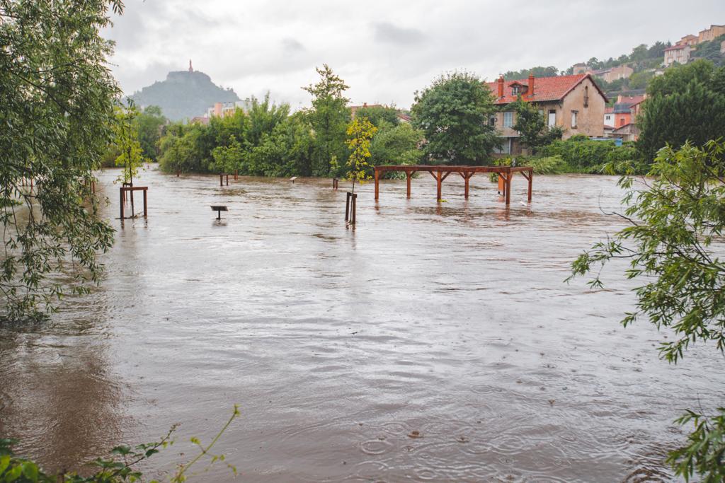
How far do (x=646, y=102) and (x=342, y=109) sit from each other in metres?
24.1

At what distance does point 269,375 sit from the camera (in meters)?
6.26

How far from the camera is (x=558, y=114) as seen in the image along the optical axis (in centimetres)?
6066

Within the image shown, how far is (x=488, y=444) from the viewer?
4895 mm

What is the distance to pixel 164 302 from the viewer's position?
9.21 meters

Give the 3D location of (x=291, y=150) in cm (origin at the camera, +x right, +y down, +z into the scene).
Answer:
(-570, -732, 5034)

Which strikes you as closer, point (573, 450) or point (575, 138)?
point (573, 450)

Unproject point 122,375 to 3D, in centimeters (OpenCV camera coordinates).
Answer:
(-241, 134, 629)

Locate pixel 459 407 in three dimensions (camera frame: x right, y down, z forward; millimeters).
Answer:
(851, 1465, 5527)

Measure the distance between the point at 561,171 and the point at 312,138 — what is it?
2060 cm

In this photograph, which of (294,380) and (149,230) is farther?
(149,230)

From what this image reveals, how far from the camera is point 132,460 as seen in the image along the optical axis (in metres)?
4.64

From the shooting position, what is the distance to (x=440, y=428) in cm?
515

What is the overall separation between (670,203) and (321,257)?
879 cm

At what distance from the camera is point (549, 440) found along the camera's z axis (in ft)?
16.2

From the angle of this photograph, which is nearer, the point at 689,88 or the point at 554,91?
the point at 689,88

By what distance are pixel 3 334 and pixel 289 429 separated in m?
4.59

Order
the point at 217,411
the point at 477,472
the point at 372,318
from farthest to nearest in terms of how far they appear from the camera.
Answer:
the point at 372,318
the point at 217,411
the point at 477,472

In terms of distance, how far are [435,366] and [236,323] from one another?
288 centimetres

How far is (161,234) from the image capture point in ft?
54.6

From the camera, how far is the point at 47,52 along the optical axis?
27.3 ft

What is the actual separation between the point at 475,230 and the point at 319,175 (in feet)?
106

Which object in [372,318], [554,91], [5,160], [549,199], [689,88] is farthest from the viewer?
[554,91]
